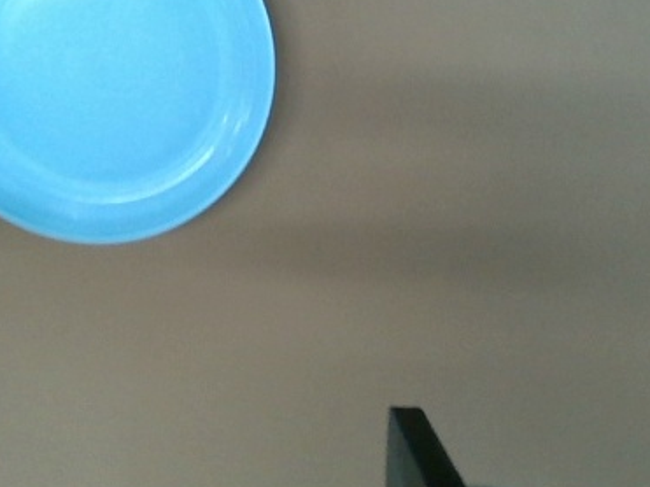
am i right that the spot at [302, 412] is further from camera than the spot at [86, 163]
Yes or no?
yes
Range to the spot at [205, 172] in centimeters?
38.2
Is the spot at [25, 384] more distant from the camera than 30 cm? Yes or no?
yes
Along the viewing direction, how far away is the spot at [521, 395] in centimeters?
48.3
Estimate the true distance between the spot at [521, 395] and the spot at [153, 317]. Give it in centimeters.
25.0
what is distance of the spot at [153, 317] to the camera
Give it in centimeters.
42.6
